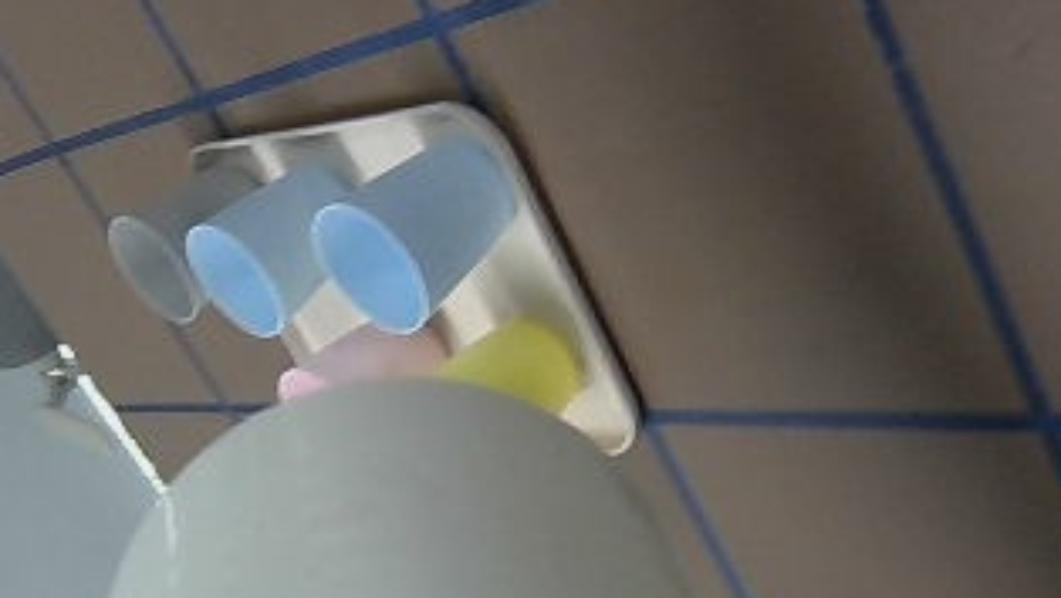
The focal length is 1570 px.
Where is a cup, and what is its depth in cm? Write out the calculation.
Position in the image: (424, 221)
Endpoints: (346, 289), (492, 158)
Size in pixels = √((492 - 346)² + (289 - 158)²) = 196 px
Physical size ≈ 10.3 cm
Depth = focal length × physical size / size in pixels = 1570 × 10.3 / 196 = 82.5 cm
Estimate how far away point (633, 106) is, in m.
0.70
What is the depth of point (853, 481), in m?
0.77
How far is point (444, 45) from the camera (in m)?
0.77
